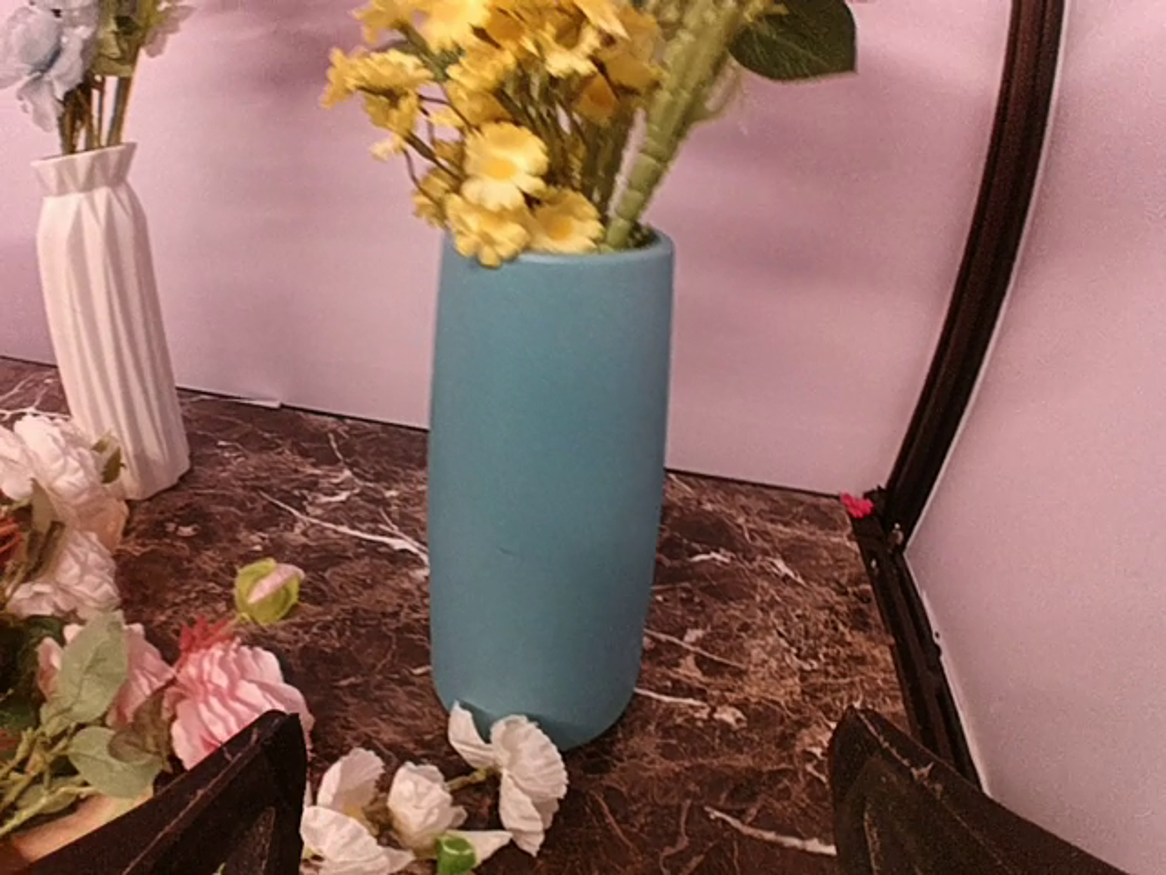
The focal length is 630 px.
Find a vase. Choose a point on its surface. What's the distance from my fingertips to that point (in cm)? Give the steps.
Where the fingertips would meet: at (568, 755), depth ≈ 9.4 cm
Vase: at (552, 350), depth ≈ 16.9 cm
Ahead = object depth - fingertip depth = 16.9 - 9.4 = 7.5 cm
Right of the fingertips ≈ -0.4 cm
Down from the fingertips ≈ -7.6 cm
Distance = sqrt(ahead^2 + right^2 + down^2) = sqrt(7.5^2 + (-0.4)^2 + (-7.6)^2) = 10.7 cm
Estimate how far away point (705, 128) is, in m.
0.376
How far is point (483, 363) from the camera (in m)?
0.175
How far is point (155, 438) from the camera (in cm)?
36.9
